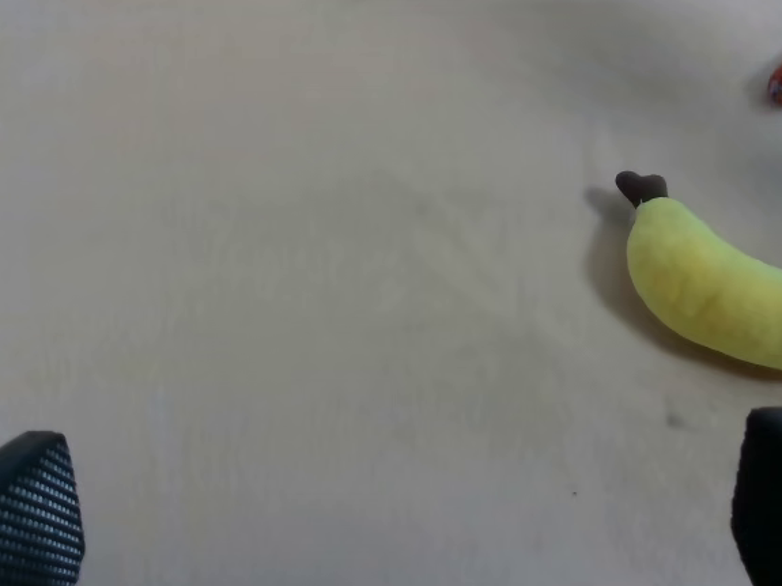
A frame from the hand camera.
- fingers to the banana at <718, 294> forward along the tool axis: 0.26 metres
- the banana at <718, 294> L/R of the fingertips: Right
